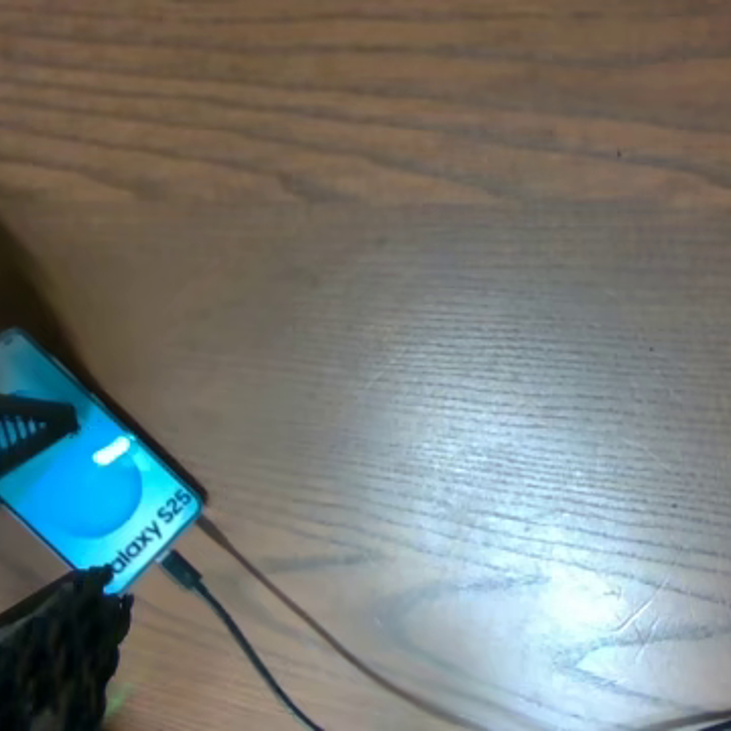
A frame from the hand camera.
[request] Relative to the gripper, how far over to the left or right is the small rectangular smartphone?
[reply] left by 17.1 centimeters
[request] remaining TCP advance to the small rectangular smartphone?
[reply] approx. 21.8 centimeters
